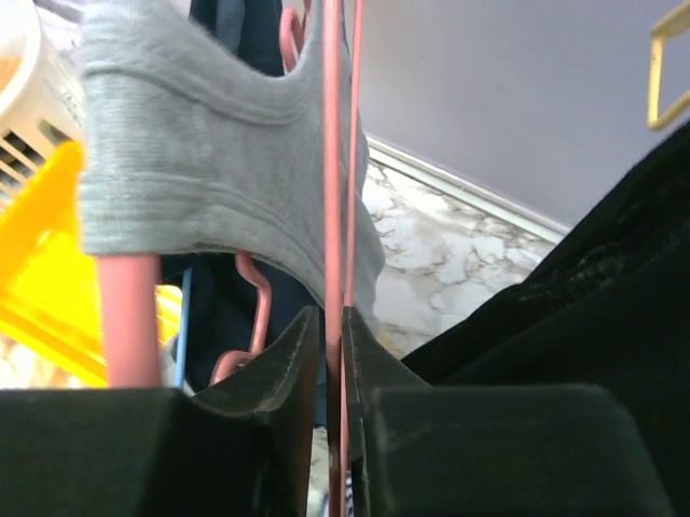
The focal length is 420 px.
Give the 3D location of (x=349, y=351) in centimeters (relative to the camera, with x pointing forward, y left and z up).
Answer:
(10.1, 0.0, -2.2)

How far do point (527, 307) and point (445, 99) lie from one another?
37.6 cm

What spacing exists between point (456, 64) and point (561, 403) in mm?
493

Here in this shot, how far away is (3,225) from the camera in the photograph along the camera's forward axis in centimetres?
53.8

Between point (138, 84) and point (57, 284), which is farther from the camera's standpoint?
point (57, 284)

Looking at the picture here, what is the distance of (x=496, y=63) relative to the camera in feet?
1.42

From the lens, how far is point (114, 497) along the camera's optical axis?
0.03 m

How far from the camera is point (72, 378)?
1.635 ft

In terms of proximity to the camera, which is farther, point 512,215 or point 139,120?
point 512,215

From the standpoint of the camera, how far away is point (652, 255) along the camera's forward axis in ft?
0.45

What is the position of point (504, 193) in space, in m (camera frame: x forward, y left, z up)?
(0.591, -0.218, 0.094)

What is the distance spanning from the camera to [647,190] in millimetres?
144

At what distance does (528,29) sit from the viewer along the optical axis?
15.29 inches

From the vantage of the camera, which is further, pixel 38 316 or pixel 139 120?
pixel 38 316

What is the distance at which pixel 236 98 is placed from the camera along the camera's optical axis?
10.5 cm

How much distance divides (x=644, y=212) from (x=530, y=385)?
8.1cm

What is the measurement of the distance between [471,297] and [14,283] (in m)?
0.61
